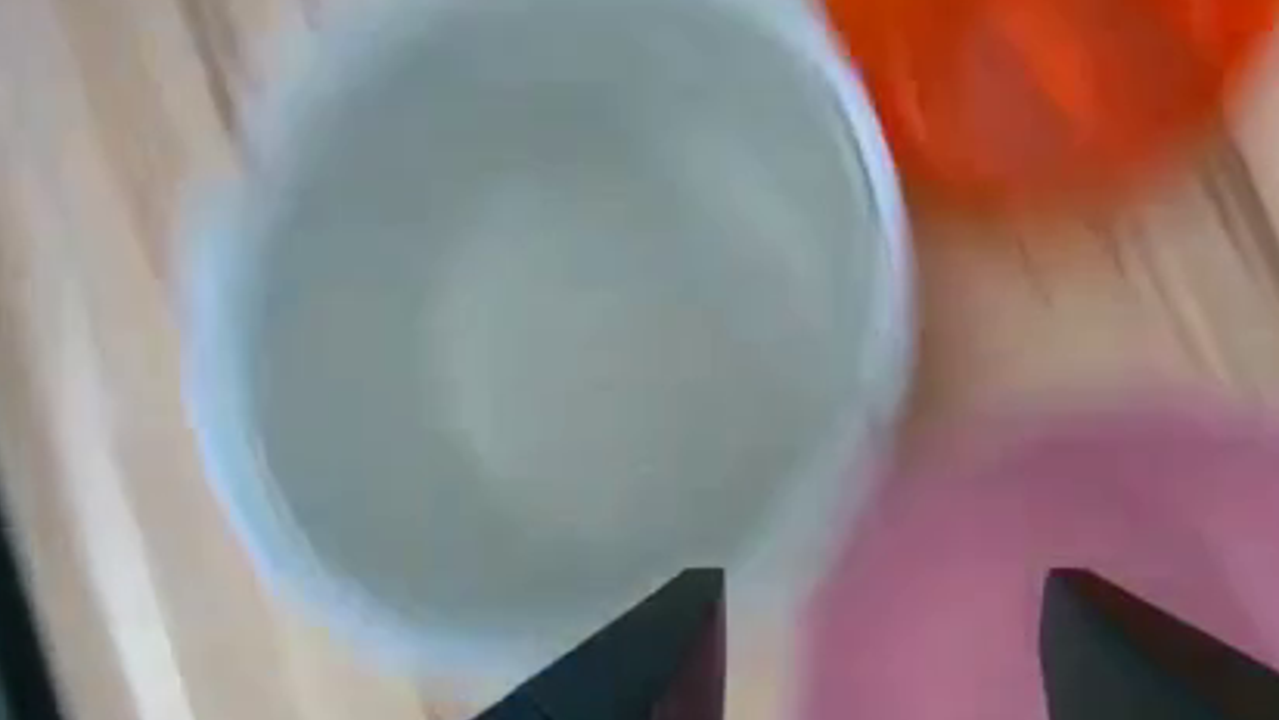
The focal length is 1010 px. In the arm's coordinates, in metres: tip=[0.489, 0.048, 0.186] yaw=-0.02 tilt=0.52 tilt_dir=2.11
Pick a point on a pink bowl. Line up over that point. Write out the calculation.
Pink bowl: at (1243, 519)
Spot straight below the gripper: (1013, 574)
Error right in the picture ≈ 0.062 m
Error up in the picture ≈ 0.015 m
Picture right, in the arm's axes = (cos(yaw), sin(yaw)) = (cos(-0.02), sin(-0.02)) = (1.000, -0.020)
Picture up, in the arm's axes = (-sin(yaw), cos(yaw)) = (0.020, 1.000)
Move = error right * picture right + error up * picture up = 0.062 * (1.000, -0.020) + 0.015 * (0.020, 1.000) = (0.062, 0.014) m
Goal = tip + move = (0.489, 0.048) + (0.062, 0.014) = (0.551, 0.062) m
Distance to move = sqrt(0.062^2 + 0.014^2) = 0.064 m
Lined up to begin with (within 0.02 m)? 0.064 >= 0.02, so no
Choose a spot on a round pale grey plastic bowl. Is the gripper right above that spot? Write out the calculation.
Round pale grey plastic bowl: at (544, 383)
Spot straight below the gripper: (1013, 574)
Error right in the picture ≈ -0.145 m
Error up in the picture ≈ 0.060 m
Picture right, in the arm's axes = (cos(yaw), sin(yaw)) = (cos(-0.02), sin(-0.02)) = (1.000, -0.020)
Picture up, in the arm's axes = (-sin(yaw), cos(yaw)) = (0.020, 1.000)
Move = error right * picture right + error up * picture up = -0.145 * (1.000, -0.020) + 0.060 * (0.020, 1.000) = (-0.144, 0.063) m
Goal = tip + move = (0.489, 0.048) + (-0.144, 0.063) = (0.345, 0.111) m
Distance to move = sqrt((-0.144)^2 + 0.063^2) = 0.157 m
Lined up (within 0.02 m)? 0.157 >= 0.02, so no
